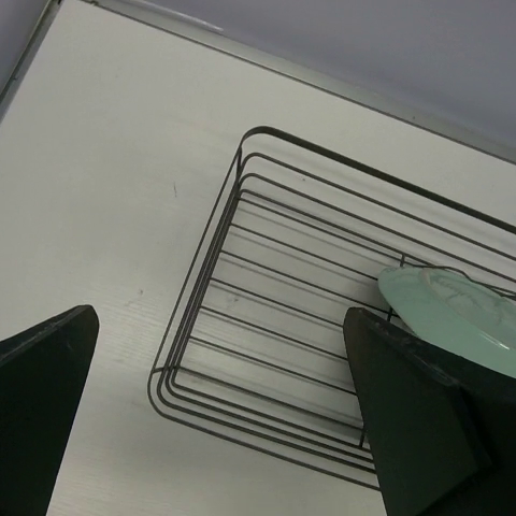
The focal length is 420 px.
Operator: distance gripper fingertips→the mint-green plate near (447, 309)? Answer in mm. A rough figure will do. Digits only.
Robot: 260
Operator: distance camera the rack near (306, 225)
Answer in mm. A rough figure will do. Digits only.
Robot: 468
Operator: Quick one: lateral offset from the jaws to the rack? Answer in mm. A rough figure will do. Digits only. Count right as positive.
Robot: 82
